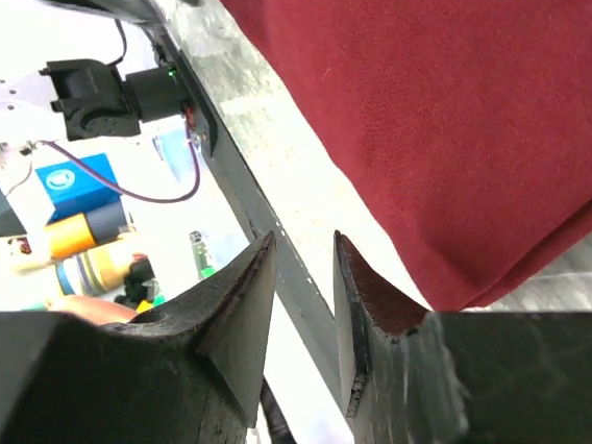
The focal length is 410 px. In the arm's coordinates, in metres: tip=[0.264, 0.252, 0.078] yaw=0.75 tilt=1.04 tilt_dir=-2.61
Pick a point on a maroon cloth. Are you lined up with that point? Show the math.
Maroon cloth: pixel (466, 139)
Spot straight below the gripper: (435, 185)
Error right in the image ≈ 0.009 m
Error up in the image ≈ 0.029 m
Image right, in the arm's axes = (cos(yaw), sin(yaw)) = (cos(0.75), sin(0.75)) = (0.732, 0.682)
Image up, in the arm's axes = (-sin(yaw), cos(yaw)) = (-0.682, 0.732)
Move = error right * image right + error up * image up = 0.009 * (0.732, 0.682) + 0.029 * (-0.682, 0.732) = (-0.013, 0.027) m
New position = tip + move = (0.264, 0.252) + (-0.013, 0.027) = (0.251, 0.279) m
Length of the move = sqrt((-0.013)^2 + 0.027^2) = 0.030 m
Lined up (within 0.02 m)? 0.030 >= 0.02, so no
